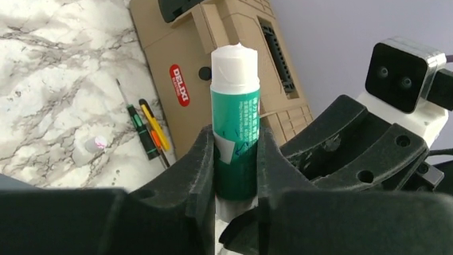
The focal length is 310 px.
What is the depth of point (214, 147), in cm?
12.3
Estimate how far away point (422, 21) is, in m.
0.631
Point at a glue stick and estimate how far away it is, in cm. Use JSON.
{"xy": [234, 63], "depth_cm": 11.2}
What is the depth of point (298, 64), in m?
0.751
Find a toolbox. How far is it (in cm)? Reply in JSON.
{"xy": [206, 4], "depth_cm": 50.4}
